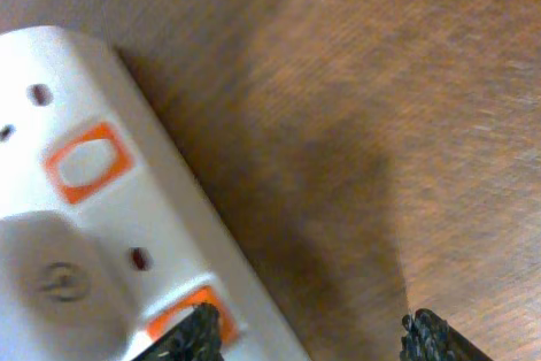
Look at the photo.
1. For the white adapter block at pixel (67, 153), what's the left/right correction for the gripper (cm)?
7.1cm left
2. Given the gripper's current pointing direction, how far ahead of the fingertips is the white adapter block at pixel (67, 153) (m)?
0.027m
